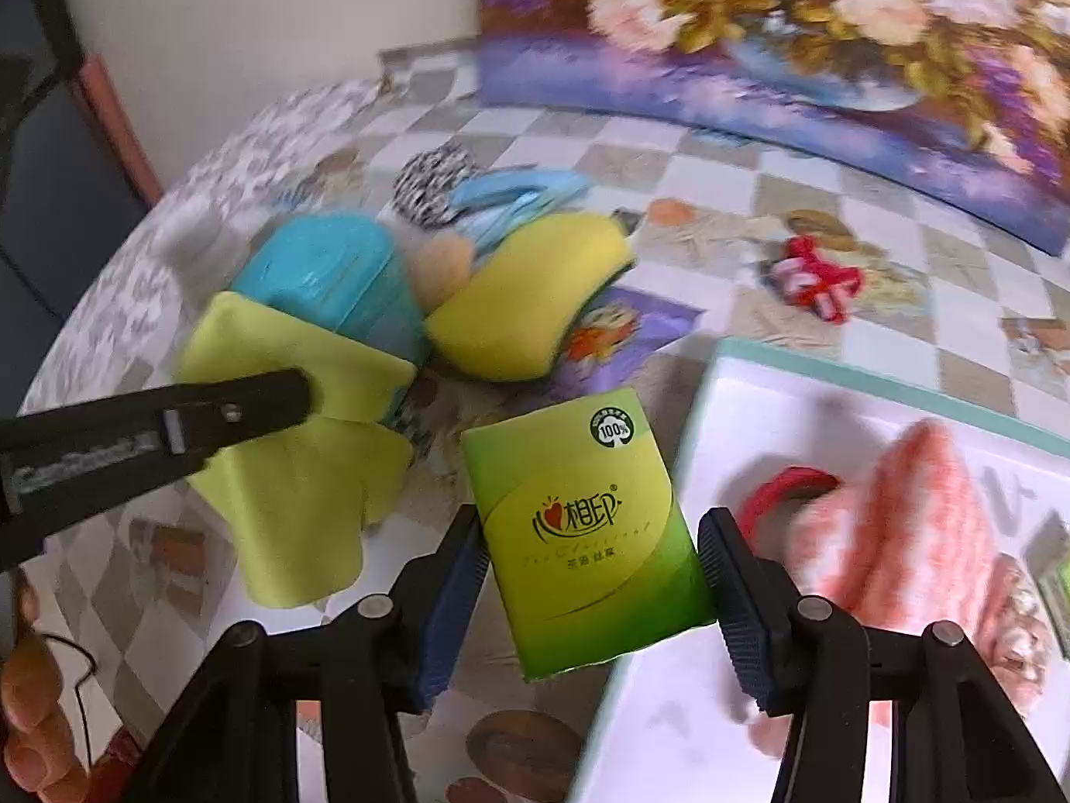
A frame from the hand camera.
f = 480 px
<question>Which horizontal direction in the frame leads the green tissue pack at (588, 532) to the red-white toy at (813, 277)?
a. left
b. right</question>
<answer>b</answer>
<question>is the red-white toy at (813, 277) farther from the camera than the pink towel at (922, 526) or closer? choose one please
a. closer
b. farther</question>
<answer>b</answer>
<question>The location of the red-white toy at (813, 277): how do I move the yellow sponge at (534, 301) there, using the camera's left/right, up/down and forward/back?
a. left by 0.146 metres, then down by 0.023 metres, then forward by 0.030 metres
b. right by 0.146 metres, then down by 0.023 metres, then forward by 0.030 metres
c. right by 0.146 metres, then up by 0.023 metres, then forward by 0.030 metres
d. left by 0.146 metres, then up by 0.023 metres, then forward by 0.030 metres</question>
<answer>c</answer>
